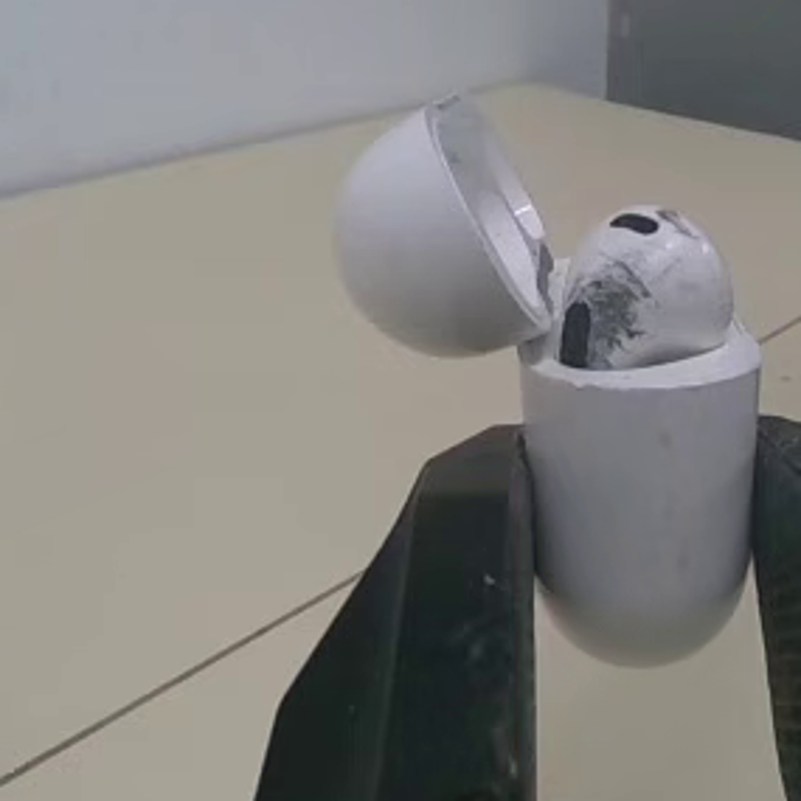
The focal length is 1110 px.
How far into the scene is the earbud seen at (x=650, y=299), counting from the camera (cm)? Roughly is fine. Answer in JSON.
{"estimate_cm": 8}
I'd like the distance from the camera to the lid seen at (x=445, y=257). (in cm) Roughly is fine. Answer in JSON.
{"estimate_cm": 8}
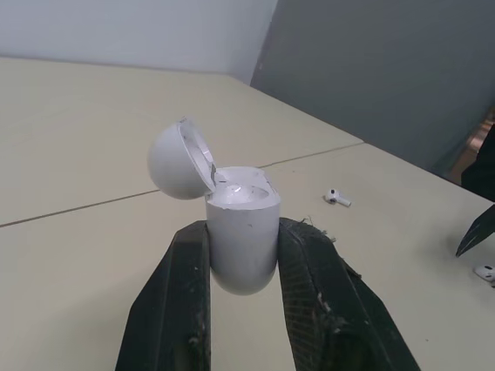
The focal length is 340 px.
How far into the scene is the earbud seen at (x=333, y=198), counting from the camera (cm)? Roughly is fine. Answer in JSON.
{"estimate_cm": 38}
I'd like the distance from the camera to the lid. (in cm) Roughly is fine. Answer in JSON.
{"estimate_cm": 9}
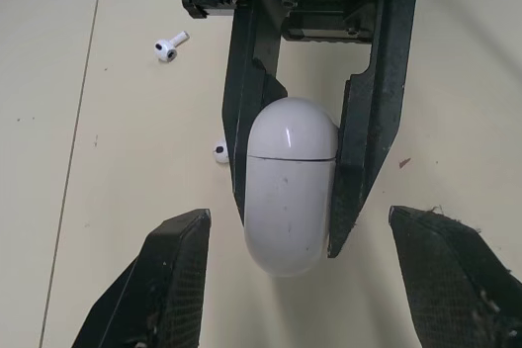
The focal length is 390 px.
How far into the scene is the earbud seen at (x=165, y=50), counting from the camera (cm)? Roughly is fine. Answer in JSON.
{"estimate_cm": 30}
I'd like the distance from the camera to the lid. (in cm) Roughly is fine. Answer in JSON.
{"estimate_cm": 9}
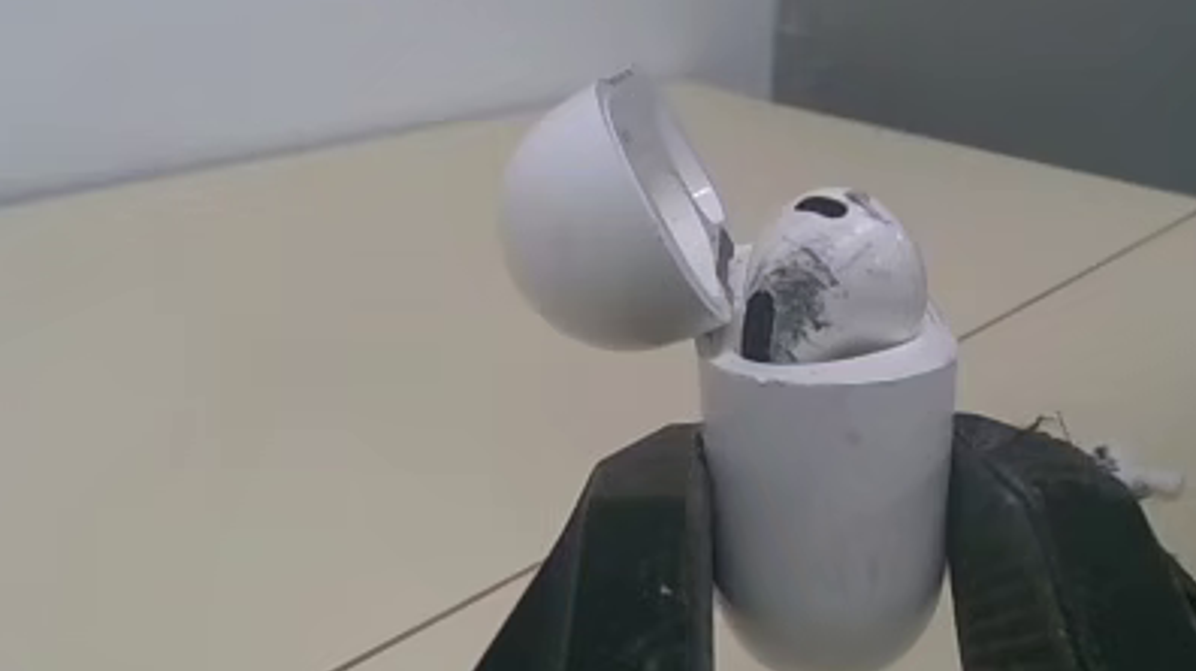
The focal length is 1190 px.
How far into the scene is the lid, counting from the camera (cm)? Roughly is fine. Answer in JSON.
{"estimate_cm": 9}
I'd like the distance from the camera to the earbud. (in cm) Roughly is fine. Answer in JSON.
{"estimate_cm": 9}
